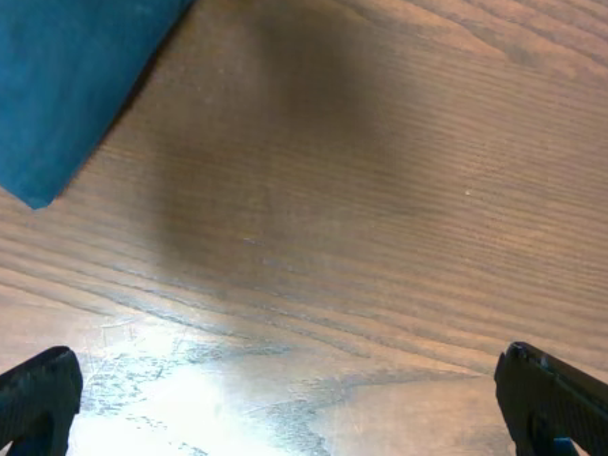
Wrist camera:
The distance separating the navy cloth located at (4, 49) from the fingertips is 16 centimetres.
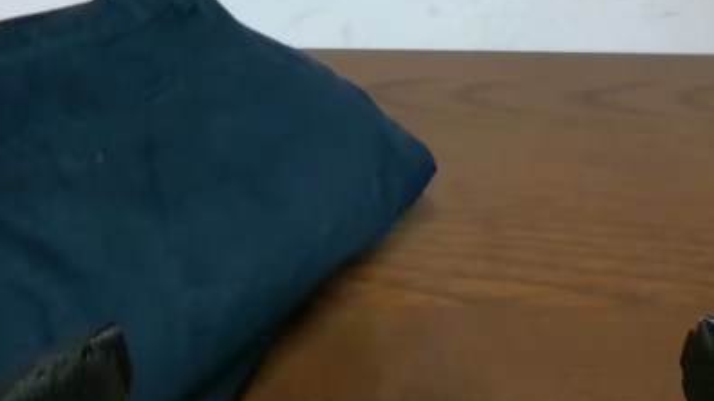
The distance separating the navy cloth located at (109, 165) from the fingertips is 22 centimetres.
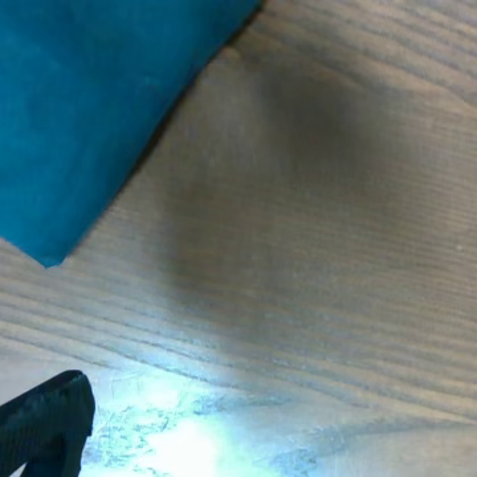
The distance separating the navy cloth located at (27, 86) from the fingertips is 16 centimetres.
